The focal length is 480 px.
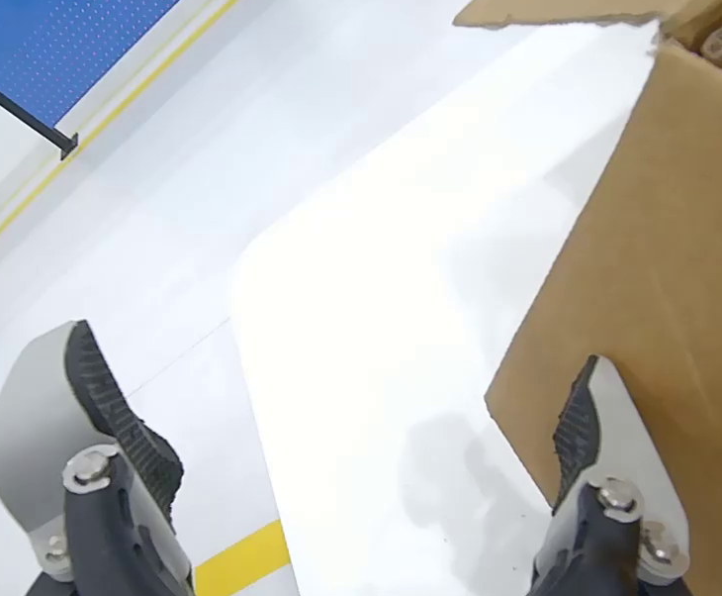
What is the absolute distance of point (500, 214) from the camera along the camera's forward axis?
561 millimetres

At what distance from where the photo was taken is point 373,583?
17.02 inches

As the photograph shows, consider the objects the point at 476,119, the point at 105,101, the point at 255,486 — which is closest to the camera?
the point at 476,119

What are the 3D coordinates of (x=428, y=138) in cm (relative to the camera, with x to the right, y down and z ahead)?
(9.2, -21.7, 66.6)

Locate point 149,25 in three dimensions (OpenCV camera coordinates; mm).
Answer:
(-1043, -1346, 2379)

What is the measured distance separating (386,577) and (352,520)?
0.065 m

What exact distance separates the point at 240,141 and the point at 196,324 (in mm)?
724

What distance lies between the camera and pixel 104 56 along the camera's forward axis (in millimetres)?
2399

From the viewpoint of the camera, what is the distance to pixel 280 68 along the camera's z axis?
1.851m

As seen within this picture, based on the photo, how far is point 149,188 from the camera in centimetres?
196.5

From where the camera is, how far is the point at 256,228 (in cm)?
154.7

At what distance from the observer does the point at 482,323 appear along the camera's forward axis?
51.0 cm

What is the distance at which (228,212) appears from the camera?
1647 mm

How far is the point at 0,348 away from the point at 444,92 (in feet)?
6.969

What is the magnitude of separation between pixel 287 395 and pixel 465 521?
0.260m

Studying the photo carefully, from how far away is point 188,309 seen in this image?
1.543 metres

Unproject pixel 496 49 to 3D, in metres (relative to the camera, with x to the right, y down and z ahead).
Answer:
(0.376, -0.693, 1.375)

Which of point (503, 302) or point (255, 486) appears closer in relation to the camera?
point (503, 302)

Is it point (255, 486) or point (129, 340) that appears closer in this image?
point (255, 486)

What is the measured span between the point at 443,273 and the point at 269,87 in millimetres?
1551

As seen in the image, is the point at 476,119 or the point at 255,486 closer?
the point at 476,119

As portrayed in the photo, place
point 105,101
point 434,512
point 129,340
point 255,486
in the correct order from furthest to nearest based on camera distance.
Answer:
point 105,101, point 129,340, point 255,486, point 434,512

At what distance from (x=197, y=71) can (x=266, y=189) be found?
96.9cm
